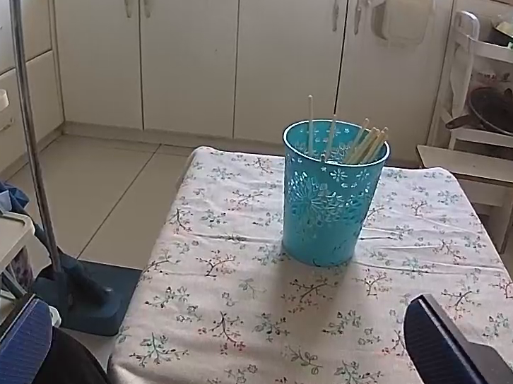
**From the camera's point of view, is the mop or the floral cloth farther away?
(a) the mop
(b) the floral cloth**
a

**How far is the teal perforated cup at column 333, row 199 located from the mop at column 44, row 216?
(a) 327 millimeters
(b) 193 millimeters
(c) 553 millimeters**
c

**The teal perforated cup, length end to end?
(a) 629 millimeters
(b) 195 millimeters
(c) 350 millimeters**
b

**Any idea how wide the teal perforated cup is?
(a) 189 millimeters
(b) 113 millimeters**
b

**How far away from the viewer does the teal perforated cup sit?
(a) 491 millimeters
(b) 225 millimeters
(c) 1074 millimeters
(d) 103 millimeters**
a

